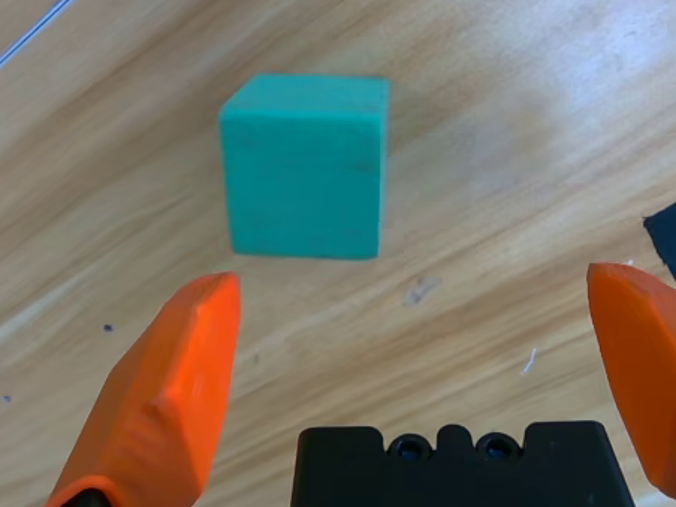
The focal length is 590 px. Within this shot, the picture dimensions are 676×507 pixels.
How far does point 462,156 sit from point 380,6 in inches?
2.00

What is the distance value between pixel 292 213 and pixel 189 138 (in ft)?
0.19

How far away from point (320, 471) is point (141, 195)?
0.501 feet

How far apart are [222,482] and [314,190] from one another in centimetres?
17.9

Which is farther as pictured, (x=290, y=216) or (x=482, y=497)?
(x=290, y=216)

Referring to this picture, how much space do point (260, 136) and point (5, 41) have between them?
0.316 ft

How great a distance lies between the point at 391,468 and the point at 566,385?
0.17 meters

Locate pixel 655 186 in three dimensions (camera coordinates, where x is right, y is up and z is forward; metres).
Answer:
(0.101, 0.021, 0.180)

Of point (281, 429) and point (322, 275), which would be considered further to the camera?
point (281, 429)

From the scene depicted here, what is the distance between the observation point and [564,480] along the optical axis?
0.07 metres

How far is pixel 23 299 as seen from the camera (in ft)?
0.76

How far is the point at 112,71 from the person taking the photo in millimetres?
184

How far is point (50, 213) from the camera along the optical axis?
0.21 metres

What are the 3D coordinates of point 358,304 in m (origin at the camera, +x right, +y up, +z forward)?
(0.008, -0.019, 0.216)

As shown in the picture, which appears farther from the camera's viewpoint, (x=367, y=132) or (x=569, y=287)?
(x=569, y=287)

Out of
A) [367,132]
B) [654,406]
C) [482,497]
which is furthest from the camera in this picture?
[367,132]

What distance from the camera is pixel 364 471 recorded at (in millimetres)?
73

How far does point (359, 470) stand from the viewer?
7.3cm

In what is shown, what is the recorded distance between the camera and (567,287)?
7.94 inches

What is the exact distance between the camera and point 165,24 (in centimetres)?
17.5

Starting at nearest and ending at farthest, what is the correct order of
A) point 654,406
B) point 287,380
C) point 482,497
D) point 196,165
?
point 482,497, point 654,406, point 196,165, point 287,380

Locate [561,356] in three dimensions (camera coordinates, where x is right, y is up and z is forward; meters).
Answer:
(0.085, -0.039, 0.217)

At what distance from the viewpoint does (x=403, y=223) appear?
7.77 inches
